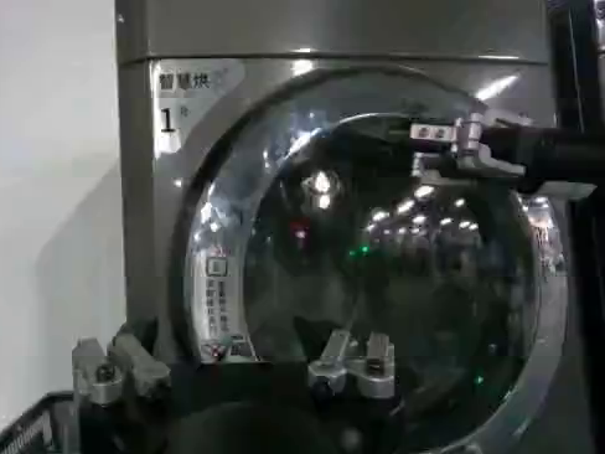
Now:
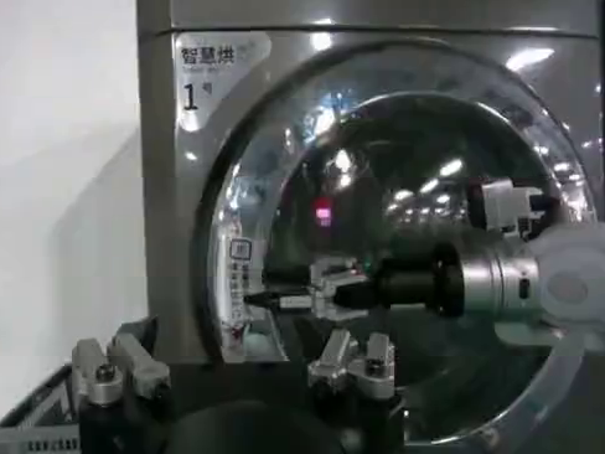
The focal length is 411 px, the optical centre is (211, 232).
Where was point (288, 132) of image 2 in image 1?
[265, 153]
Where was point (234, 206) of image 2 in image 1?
[213, 226]
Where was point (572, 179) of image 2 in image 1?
[538, 201]
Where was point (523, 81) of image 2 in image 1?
[486, 106]
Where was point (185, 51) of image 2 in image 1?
[162, 77]
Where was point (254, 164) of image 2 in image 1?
[231, 185]
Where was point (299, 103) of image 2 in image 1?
[273, 125]
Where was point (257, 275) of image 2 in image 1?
[234, 293]
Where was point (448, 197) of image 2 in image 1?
[423, 217]
